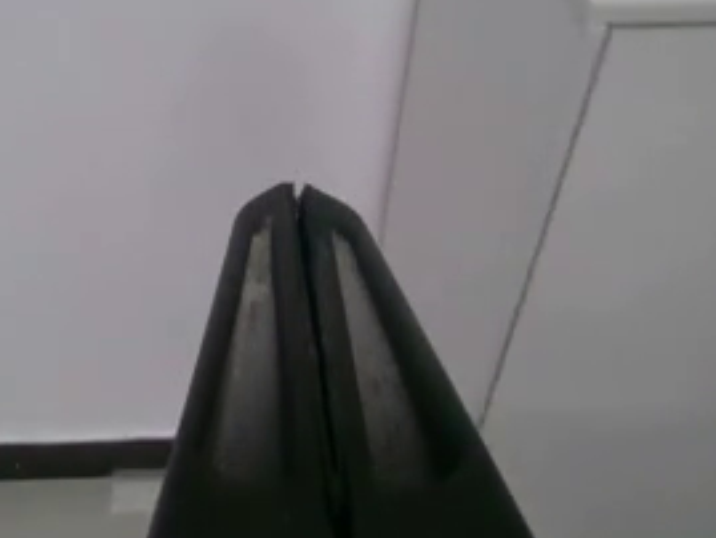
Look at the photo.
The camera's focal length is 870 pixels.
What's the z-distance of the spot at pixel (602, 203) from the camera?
It's about 430 millimetres away.

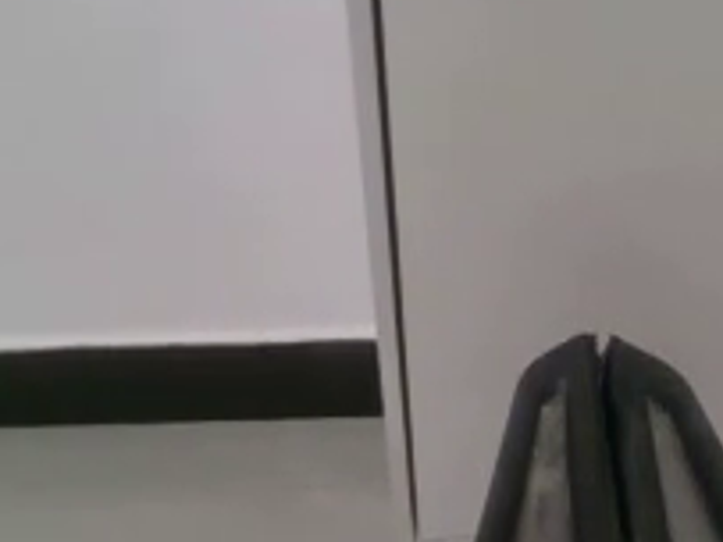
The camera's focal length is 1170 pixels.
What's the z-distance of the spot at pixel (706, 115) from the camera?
It's about 455 millimetres away.

